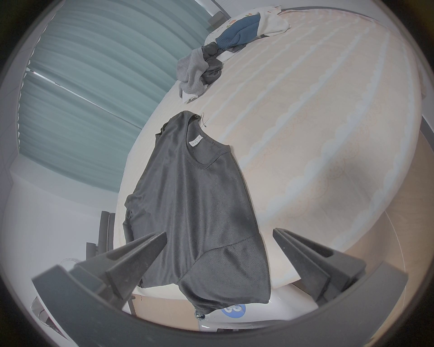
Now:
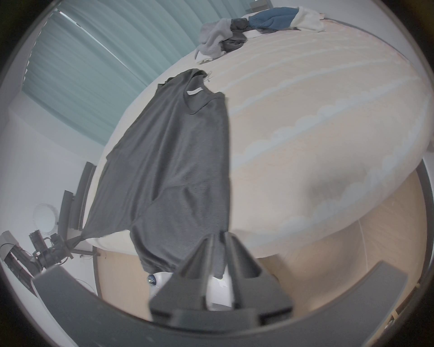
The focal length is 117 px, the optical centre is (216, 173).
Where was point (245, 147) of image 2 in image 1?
[266, 203]
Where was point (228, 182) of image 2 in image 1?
[259, 238]
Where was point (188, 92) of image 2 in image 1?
[191, 143]
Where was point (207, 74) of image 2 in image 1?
[200, 117]
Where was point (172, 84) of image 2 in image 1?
[168, 131]
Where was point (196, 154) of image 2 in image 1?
[223, 214]
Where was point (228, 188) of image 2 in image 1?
[261, 243]
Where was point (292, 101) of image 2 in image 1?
[296, 142]
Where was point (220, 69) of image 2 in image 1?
[211, 109]
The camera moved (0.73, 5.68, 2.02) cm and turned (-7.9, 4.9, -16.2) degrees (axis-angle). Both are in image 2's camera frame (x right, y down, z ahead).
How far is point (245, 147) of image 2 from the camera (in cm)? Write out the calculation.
Same point in image 1: (266, 203)
Lens distortion: small
With the camera's turn undone = (266, 203) rotated by (7.9, -4.9, 16.2) degrees = (246, 196)
Parallax in y = 196 - 147 = 49 px
Pixels from centre = 196 - 173 = 23 px
Depth = (focal length * move down - pixels from centre * move ahead) / parallax = (117 * 5.68 - 23 * 2.02) / 49 = (664.56 - 46.46) / 49 = 618.1 / 49 = 12.6 cm
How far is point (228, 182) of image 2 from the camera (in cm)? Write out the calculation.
Same point in image 1: (259, 238)
Lens distortion: too large to triangulate
Depth ≈ 10.9 cm
